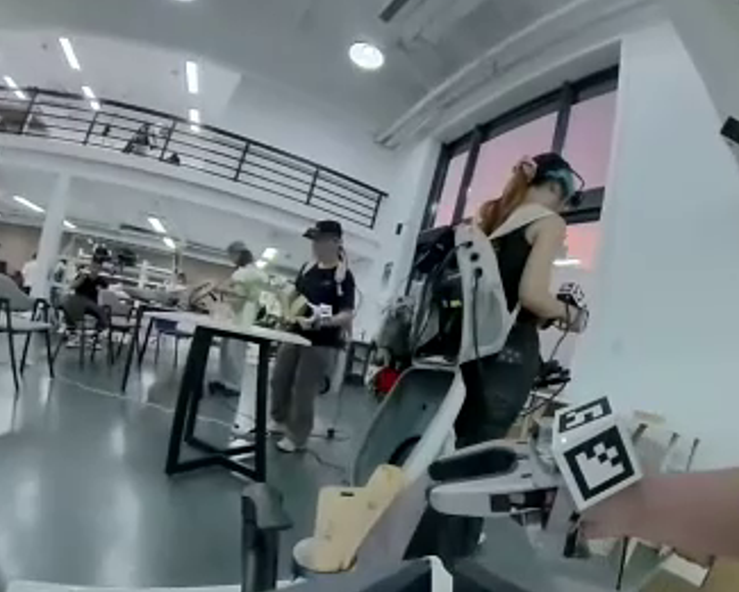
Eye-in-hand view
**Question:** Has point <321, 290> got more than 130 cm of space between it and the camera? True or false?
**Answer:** True

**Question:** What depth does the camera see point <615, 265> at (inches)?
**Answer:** That's 91 in.

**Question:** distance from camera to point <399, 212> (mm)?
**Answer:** I'd estimate 6211 mm.

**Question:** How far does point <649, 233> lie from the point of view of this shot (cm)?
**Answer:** Somewhere near 213 cm.

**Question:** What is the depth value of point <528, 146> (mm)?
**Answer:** I'd say 4248 mm.

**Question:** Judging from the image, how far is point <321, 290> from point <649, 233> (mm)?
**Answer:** Approximately 2422 mm.

